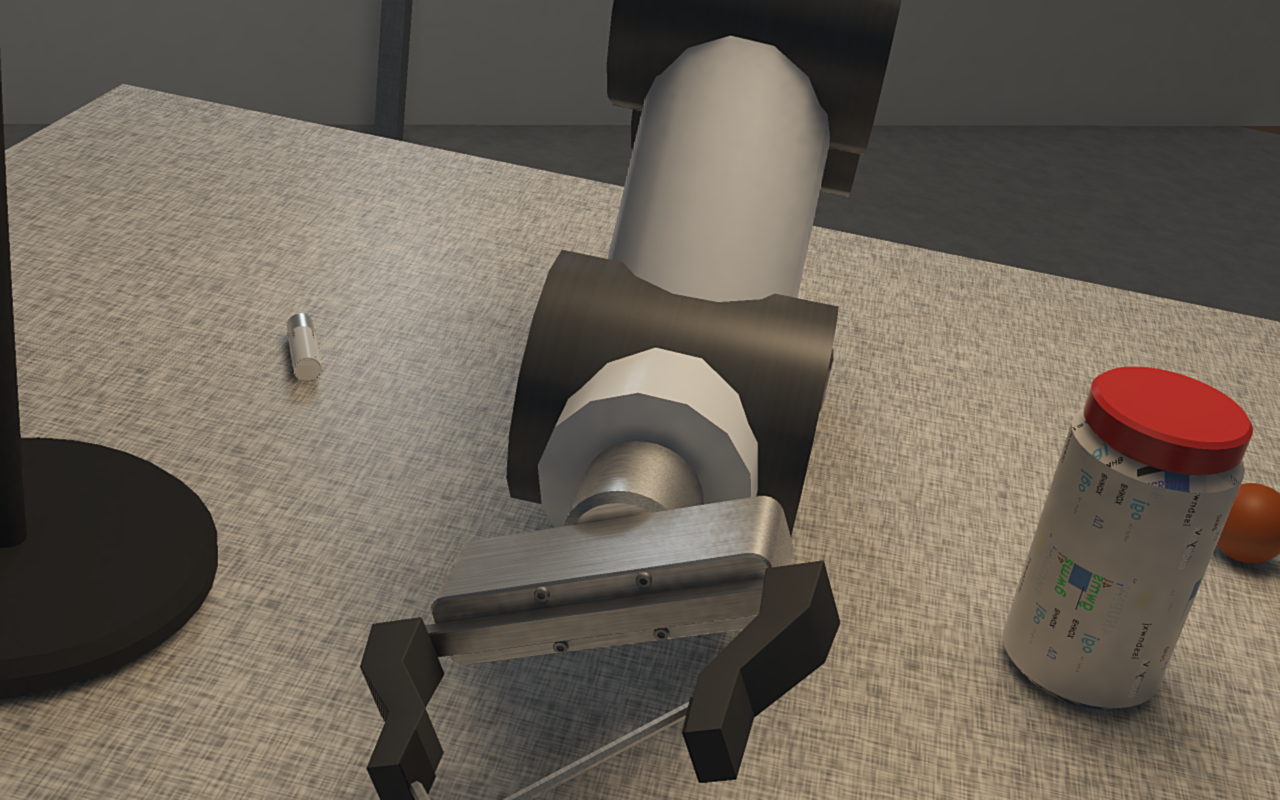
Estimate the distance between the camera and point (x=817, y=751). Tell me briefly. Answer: Around 0.585 metres.
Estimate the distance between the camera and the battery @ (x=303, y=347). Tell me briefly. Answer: Around 0.777 metres.
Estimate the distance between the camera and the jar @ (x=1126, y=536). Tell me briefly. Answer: Around 0.587 metres.
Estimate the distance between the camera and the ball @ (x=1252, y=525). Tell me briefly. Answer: Around 0.730 metres.
